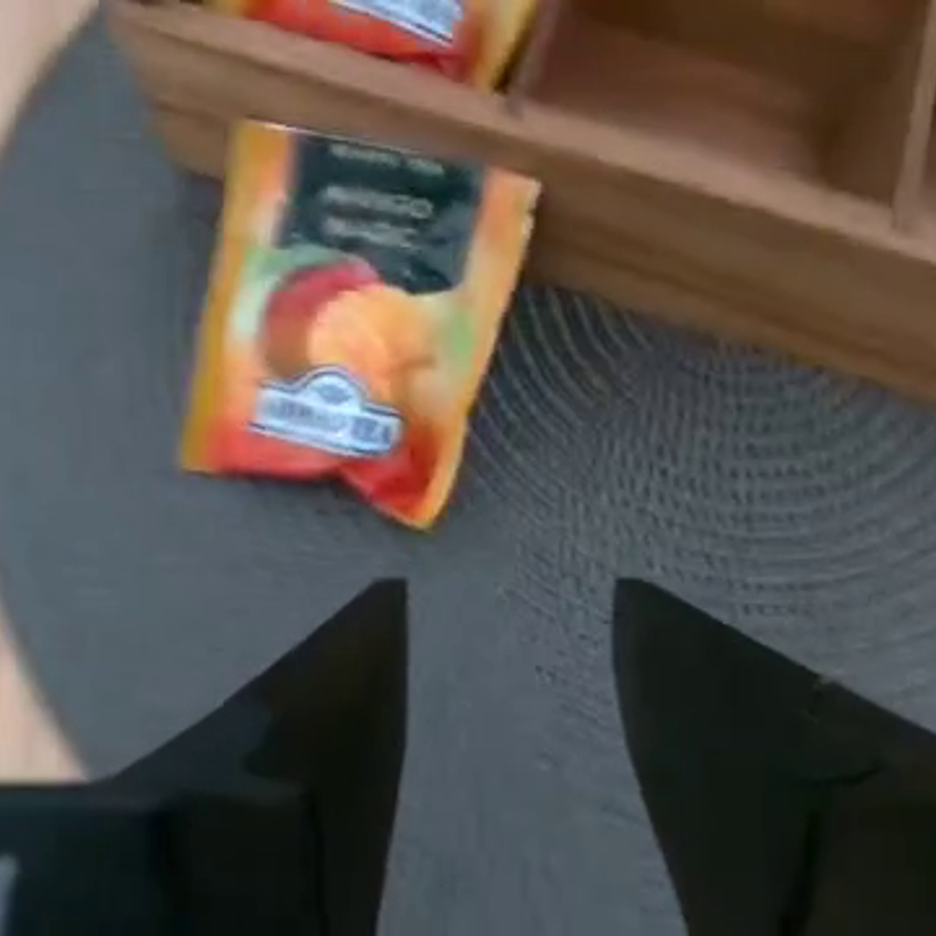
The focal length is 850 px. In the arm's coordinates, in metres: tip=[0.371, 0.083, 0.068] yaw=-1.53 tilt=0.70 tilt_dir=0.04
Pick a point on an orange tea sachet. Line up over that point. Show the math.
Orange tea sachet: pixel (370, 232)
Spot straight below the gripper: (488, 686)
Gap right in the image ≈ -0.024 m
Gap up in the image ≈ 0.090 m
Image right, in the arm's axes = (cos(yaw), sin(yaw)) = (cos(-1.53), sin(-1.53)) = (0.041, -0.999)
Image up, in the arm's axes = (-sin(yaw), cos(yaw)) = (0.999, 0.041)
Move = gap right × image right + gap up × image up = -0.024 × (0.041, -0.999) + 0.090 × (0.999, 0.041) = (0.089, 0.028) m
Target = tip + move = (0.371, 0.083) + (0.089, 0.028) = (0.460, 0.111) m
Length of the move = √(0.089² + 0.028²) = 0.093 m
Already lined up (within 0.02 m)? 0.093 ≥ 0.02, so no
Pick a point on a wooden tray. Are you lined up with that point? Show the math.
Wooden tray: pixel (913, 191)
Spot straight below the gripper: (488, 686)
Gap right in the image ≈ 0.082 m
Gap up in the image ≈ 0.087 m
Image right, in the arm's axes = (cos(yaw), sin(yaw)) = (cos(-1.53), sin(-1.53)) = (0.041, -0.999)
Image up, in the arm's axes = (-sin(yaw), cos(yaw)) = (0.999, 0.041)
Move = gap right × image right + gap up × image up = 0.082 × (0.041, -0.999) + 0.087 × (0.999, 0.041) = (0.090, -0.078) m
Target = tip + move = (0.371, 0.083) + (0.090, -0.078) = (0.461, 0.005) m
Length of the move = √(0.090² + (-0.078)²) = 0.119 m
Lined up (within 0.02 m)? 0.119 ≥ 0.02, so no
